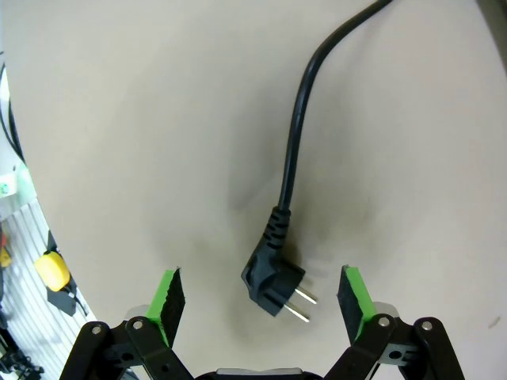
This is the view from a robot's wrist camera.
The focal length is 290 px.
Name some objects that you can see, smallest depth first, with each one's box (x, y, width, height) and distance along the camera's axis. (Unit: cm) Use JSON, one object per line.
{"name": "black power plug cable", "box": [242, 0, 150, 322], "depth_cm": 16.7}
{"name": "black power plug cable", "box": [0, 64, 25, 98], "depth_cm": 31.2}
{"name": "yellow plastic object", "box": [35, 252, 36, 39], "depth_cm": 35.6}

